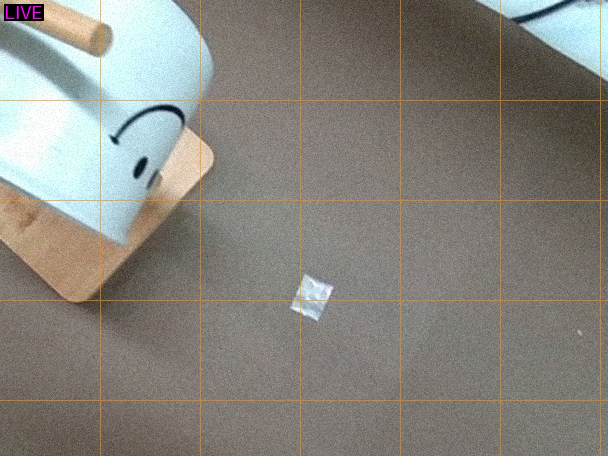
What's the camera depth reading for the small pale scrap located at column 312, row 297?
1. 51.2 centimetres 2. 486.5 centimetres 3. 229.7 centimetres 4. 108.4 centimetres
1

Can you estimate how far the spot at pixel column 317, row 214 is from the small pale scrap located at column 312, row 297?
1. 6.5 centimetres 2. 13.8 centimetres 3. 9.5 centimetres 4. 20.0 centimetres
1

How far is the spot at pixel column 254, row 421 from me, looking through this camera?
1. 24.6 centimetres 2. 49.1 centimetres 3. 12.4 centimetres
2

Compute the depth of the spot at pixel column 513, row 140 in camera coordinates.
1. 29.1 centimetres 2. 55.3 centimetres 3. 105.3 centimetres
2

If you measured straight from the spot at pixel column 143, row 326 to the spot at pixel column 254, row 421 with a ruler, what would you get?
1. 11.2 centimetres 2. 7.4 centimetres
1

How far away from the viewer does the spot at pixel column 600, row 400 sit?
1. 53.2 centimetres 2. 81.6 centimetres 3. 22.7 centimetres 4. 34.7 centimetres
1

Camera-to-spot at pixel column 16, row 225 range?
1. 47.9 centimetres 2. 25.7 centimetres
1

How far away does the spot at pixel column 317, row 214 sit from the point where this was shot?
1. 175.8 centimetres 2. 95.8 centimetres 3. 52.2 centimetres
3

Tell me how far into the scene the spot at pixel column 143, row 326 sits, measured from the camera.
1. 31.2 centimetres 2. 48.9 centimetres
2

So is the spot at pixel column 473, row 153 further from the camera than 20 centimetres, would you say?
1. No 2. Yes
2

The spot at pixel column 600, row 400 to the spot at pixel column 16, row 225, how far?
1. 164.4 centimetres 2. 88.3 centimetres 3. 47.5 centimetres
3

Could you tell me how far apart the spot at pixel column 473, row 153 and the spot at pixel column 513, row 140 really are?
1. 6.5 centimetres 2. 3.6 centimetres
2

